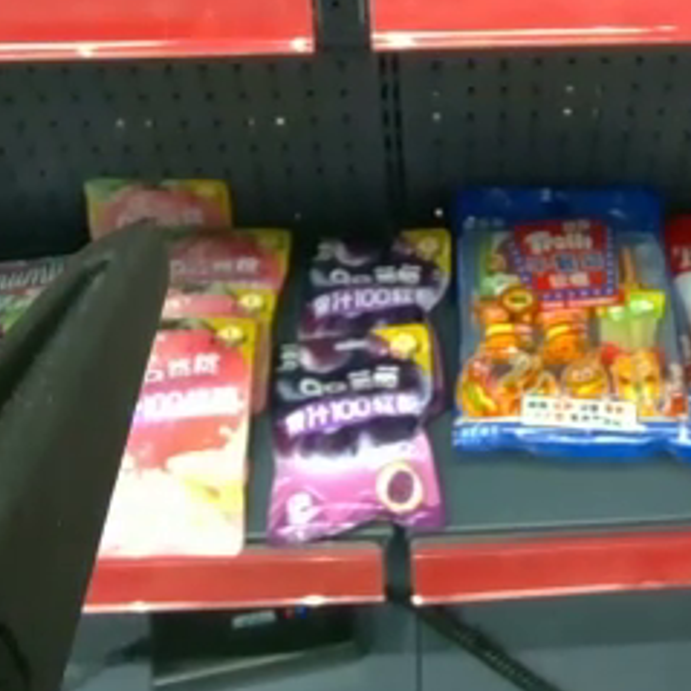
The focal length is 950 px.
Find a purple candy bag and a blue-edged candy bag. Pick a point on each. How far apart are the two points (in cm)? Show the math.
Purple candy bag: pixel (357, 466), depth ~ 60.2 cm
Blue-edged candy bag: pixel (568, 383), depth ~ 62.8 cm
Gap across the image ~ 14.6 cm
Depth gap = 62.8 - 60.2 = 2.6 cm
Straight-line distance = sqrt(gap across the image**2 + depth gap**2) = sqrt(14.6**2 + 2.6**2) = 14.8 cm
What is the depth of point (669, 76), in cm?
70.3
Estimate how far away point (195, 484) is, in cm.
59.4
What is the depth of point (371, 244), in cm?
72.8
